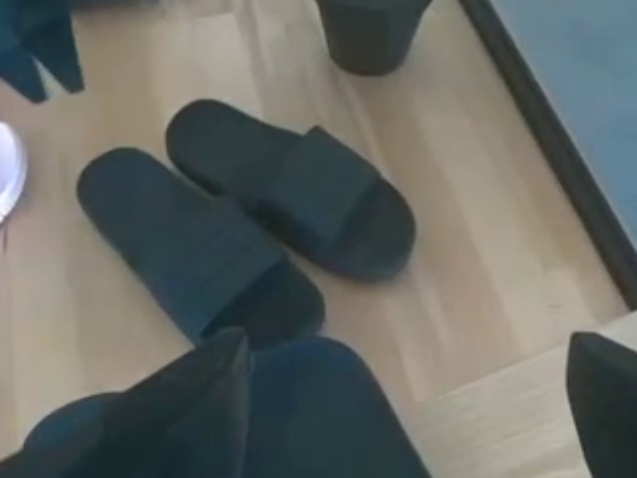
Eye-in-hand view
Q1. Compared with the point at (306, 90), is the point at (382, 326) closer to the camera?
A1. yes

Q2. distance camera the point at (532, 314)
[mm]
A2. 511

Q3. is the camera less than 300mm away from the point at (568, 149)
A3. no

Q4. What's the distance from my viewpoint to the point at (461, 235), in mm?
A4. 552

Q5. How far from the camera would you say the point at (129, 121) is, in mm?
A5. 621

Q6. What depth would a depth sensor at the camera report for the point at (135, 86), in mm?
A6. 646

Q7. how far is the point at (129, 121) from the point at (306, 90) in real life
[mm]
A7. 170

